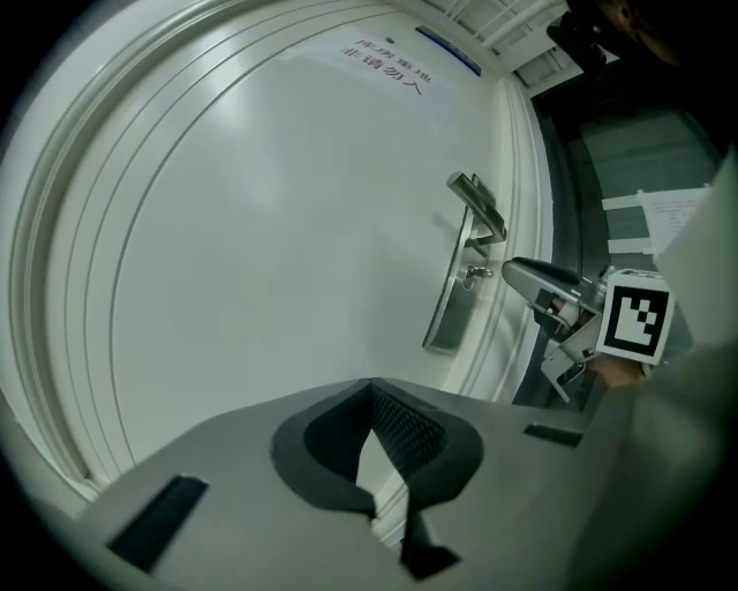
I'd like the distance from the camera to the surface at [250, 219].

approximately 16.0 centimetres

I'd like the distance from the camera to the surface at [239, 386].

approximately 16.5 centimetres

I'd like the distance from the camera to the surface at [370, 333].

approximately 21.9 centimetres

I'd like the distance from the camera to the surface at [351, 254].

approximately 20.3 centimetres

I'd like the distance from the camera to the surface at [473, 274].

approximately 26.3 centimetres

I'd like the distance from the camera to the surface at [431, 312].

approximately 25.0 centimetres

